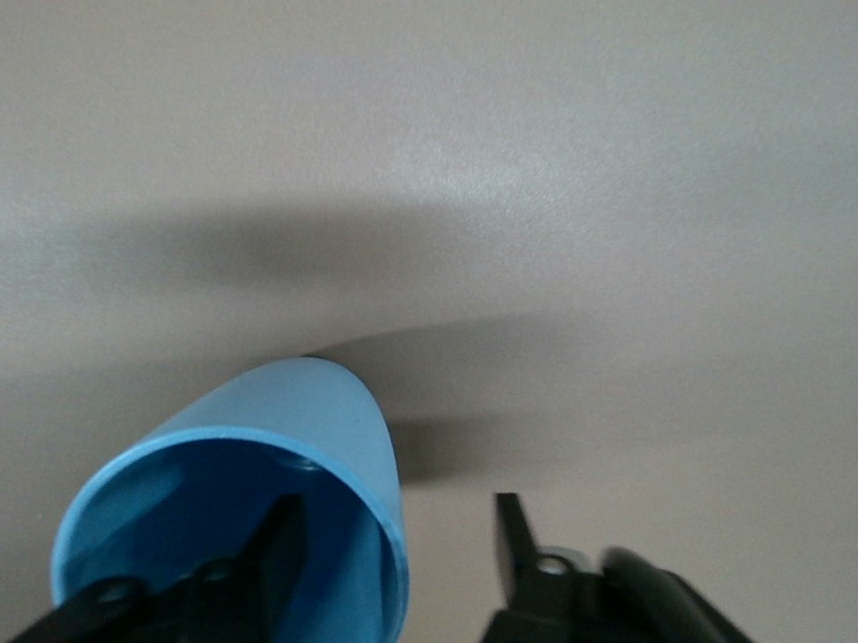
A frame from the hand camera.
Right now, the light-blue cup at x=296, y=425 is 5.9 cm from the gripper tips.
